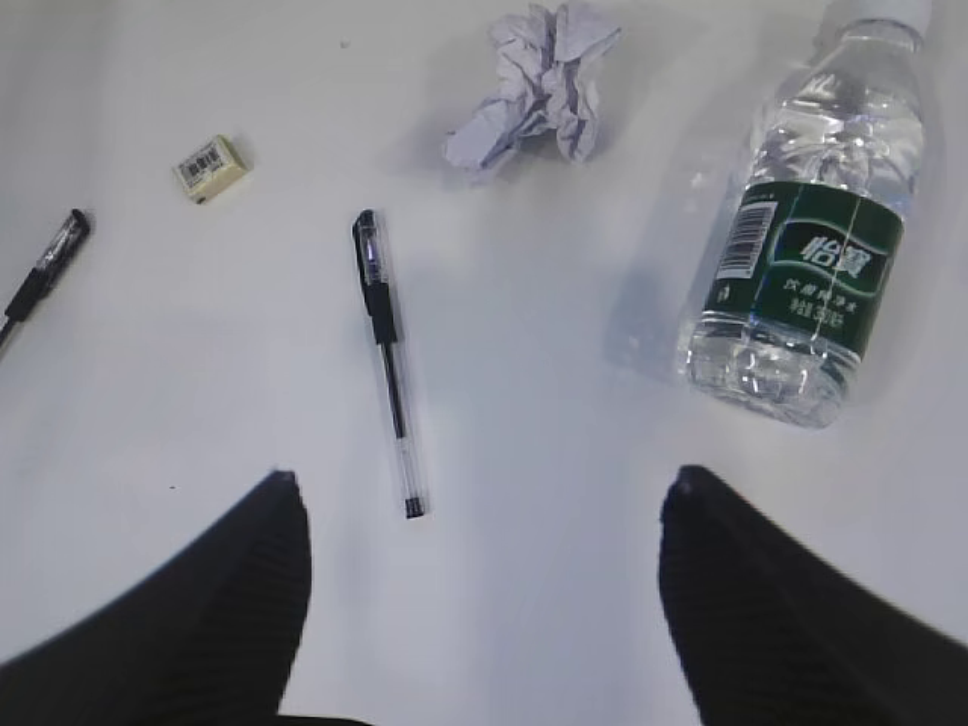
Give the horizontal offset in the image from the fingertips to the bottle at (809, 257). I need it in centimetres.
About 12.2 centimetres right.

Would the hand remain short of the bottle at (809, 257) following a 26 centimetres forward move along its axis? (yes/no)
No

